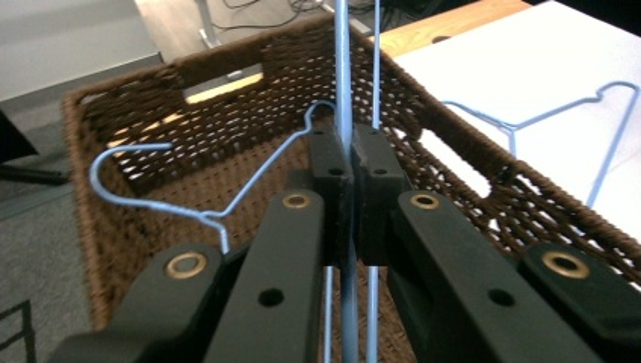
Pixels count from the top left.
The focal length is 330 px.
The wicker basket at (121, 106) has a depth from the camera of 27.6cm.
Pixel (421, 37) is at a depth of 57.8cm.
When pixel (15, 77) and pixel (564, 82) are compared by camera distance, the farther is pixel (15, 77).
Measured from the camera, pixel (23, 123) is 137.1cm away.
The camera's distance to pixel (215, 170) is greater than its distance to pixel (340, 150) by 25.1cm.
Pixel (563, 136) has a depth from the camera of 39.5cm.
